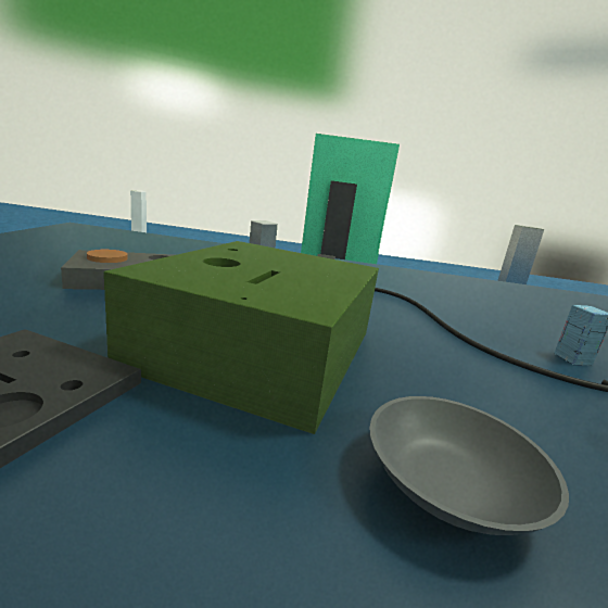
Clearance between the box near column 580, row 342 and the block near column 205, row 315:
9 inches
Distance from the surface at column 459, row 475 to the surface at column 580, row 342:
11 inches
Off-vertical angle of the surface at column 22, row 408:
90°
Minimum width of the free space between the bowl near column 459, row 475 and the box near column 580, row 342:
9 inches
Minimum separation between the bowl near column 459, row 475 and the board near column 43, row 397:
6 inches
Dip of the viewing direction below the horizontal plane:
19°
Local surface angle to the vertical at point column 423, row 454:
90°
